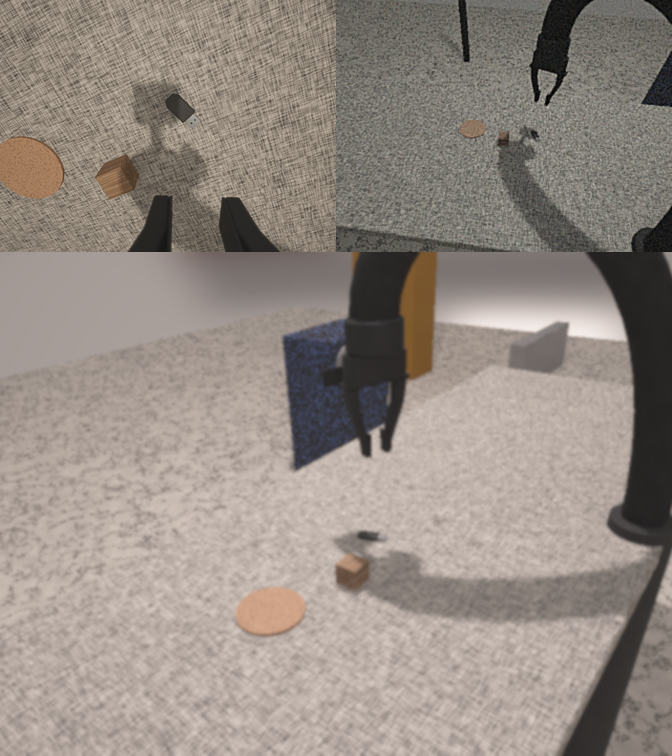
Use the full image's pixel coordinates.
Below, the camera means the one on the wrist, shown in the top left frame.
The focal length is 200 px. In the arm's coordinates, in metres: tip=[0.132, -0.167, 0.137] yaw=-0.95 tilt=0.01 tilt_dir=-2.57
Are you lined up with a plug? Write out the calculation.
Plug: pixel (181, 110)
Spot straight below the gripper: (184, 121)
Error right in the picture: about -0.003 m
Error up in the picture: about 0.012 m
Picture right, in the arm's axes = (cos(yaw), sin(yaw)) = (cos(-0.95), sin(-0.95)) = (0.582, -0.813)
Picture up, in the arm's axes = (-sin(yaw), cos(yaw)) = (0.813, 0.582)
Move = error right * picture right + error up * picture up = -0.003 * (0.582, -0.813) + 0.012 * (0.813, 0.582) = (0.008, 0.009) m
Goal = tip + move = (0.132, -0.167) + (0.008, 0.009) = (0.140, -0.158) m
Length of the move = sqrt(0.008^2 + 0.009^2) = 0.012 m
Lined up (within 0.02 m)? 0.012 < 0.02, so yes
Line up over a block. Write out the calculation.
Block: pixel (117, 177)
Spot straight below the gripper: (184, 121)
Error right in the picture: about -0.070 m
Error up in the picture: about -0.055 m
Picture right, in the arm's axes = (cos(yaw), sin(yaw)) = (cos(-0.95), sin(-0.95)) = (0.582, -0.813)
Picture up, in the arm's axes = (-sin(yaw), cos(yaw)) = (0.813, 0.582)
Move = error right * picture right + error up * picture up = -0.070 * (0.582, -0.813) + (-0.055) * (0.813, 0.582) = (-0.085, 0.025) m
Goal = tip + move = (0.132, -0.167) + (-0.085, 0.025) = (0.047, -0.142) m
Length of the move = sqrt((-0.085)^2 + 0.025^2) = 0.089 m
Lined up before moving (within 0.02 m)? 0.089 >= 0.02, so no
